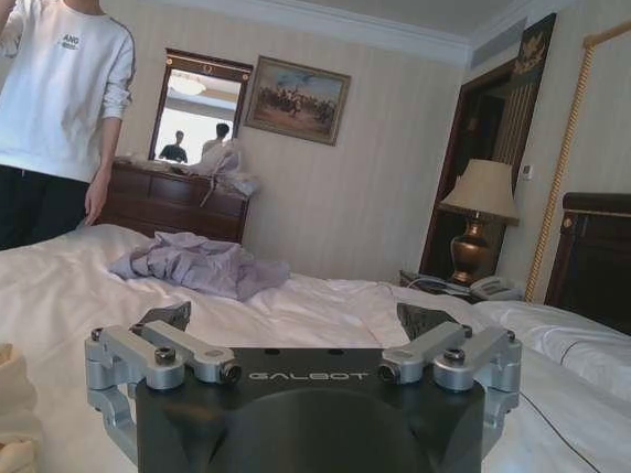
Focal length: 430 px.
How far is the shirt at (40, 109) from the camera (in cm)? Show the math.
Physical size ≈ 59.9 cm
Endpoints: (29, 169), (62, 2)
Apparent size = √((62 − 29)² + (169 − 2)²) = 170 px
Depth = focal length × physical size / apparent size = 430 × 59.9 / 170 = 151.5 cm
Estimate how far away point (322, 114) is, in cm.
368.6
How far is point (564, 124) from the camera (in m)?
2.222
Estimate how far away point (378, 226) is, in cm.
375.1
